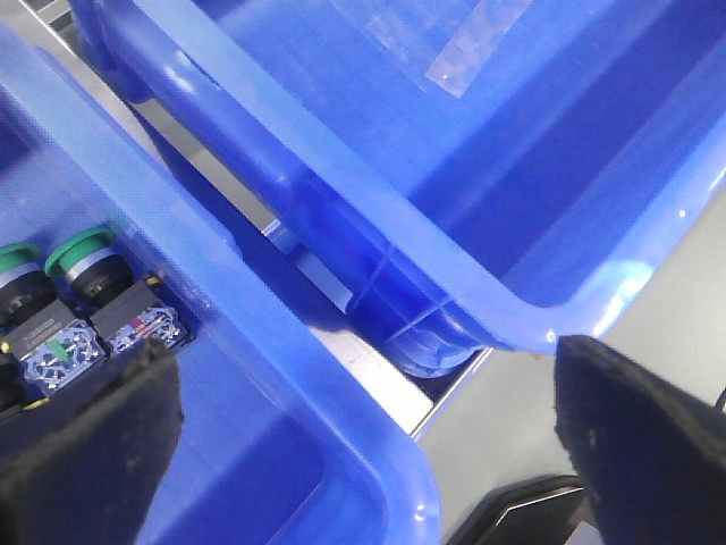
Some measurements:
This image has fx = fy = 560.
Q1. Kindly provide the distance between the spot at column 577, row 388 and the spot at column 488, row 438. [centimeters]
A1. 119.0 cm

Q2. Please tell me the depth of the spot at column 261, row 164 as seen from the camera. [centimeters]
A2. 20.4 cm

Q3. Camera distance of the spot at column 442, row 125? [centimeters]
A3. 40.0 cm

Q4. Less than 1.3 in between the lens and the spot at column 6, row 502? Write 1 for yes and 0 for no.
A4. 0

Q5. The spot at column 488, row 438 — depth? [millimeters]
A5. 1203 mm

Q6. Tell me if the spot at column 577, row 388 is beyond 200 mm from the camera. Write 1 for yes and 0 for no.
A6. 0

